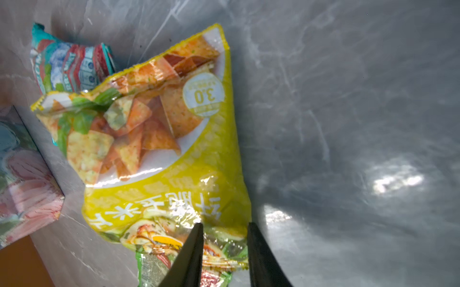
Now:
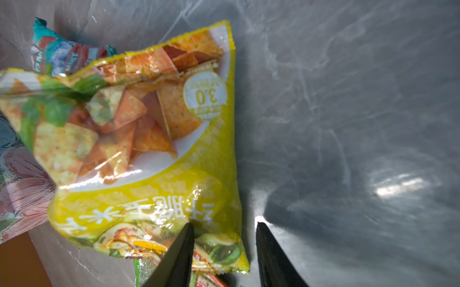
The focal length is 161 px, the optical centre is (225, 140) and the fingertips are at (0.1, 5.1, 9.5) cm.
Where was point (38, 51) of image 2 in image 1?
[37, 53]
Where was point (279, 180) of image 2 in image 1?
[267, 162]
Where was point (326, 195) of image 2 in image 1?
[309, 172]
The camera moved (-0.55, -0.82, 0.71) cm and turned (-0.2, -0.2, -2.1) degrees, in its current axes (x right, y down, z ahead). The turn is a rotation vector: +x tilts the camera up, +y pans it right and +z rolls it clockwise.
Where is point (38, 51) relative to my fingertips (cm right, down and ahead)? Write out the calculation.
In image 1: (37, 53)
Lens distortion: small
Without the rotation = (37, 53) rotated by (0.2, 0.2, 2.1) degrees = (41, 46)
Disparity in y = 46 - 51 = -5 px, too small to triangulate
Estimated depth ≈ 14.7 cm
Right of the camera ≈ -17.1 cm
Down from the camera ≈ -7.6 cm
Offset = (right, down, depth) - fingertips = (-17.1, -7.6, 14.7) - (0.1, 5.1, 9.5) = (-17.2, -12.7, 5.2) cm
Between the fingers? no
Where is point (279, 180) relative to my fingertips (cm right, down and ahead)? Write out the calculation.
In image 1: (267, 162)
Lens distortion: small
Without the rotation = (267, 162) rotated by (0.2, 0.2, 2.1) degrees = (267, 163)
Disparity in y = 163 - 180 = -17 px
Pixels from centre = 163 - 140 = 23 px
Depth = (focal length * move down - pixels from centre * move ahead) / disparity = (161 * (-0.82) - 23 * 0.71) / (-17) = (-132.02 - 16.33) / (-17) = -148.35 / (-17) = 8.7 cm
Right of the camera = (x - centre x) * depth / focal length = (279 - 225) * 8.7 / 161 = 2.9 cm
Down from the camera = (y - centre y) * depth / focal length = (180 - 140) * 8.7 / 161 = 2.2 cm
Offset = (right, down, depth) - fingertips = (2.9, 2.2, 8.7) - (0.1, 5.1, 9.5) = (2.8, -2.9, -0.8) cm
Between the fingers? no
